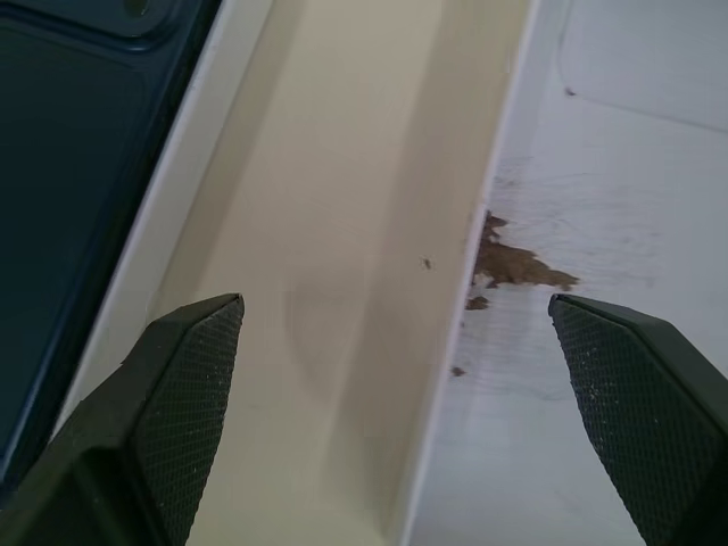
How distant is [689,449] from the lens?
0.061 metres

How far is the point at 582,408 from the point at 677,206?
3.03 inches

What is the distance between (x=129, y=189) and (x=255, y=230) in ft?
0.111

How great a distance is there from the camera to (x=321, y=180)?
0.130 m

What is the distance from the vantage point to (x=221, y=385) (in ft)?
0.285

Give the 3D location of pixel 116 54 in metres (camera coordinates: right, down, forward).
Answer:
(-0.063, -0.057, 0.116)

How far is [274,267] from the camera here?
0.125m

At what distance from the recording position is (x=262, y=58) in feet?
0.434

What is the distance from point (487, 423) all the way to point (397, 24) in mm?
121

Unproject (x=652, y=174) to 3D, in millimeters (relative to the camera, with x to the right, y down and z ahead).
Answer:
(87, -29, 132)

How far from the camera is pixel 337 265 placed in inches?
4.97

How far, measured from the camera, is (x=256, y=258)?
125mm

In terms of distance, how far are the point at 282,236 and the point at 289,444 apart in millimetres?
56

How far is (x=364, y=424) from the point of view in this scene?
11.9 centimetres

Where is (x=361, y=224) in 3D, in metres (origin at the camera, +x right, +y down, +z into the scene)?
(0.001, -0.014, 0.128)

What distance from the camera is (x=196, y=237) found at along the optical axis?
123mm

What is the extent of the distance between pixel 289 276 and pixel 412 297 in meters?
0.035
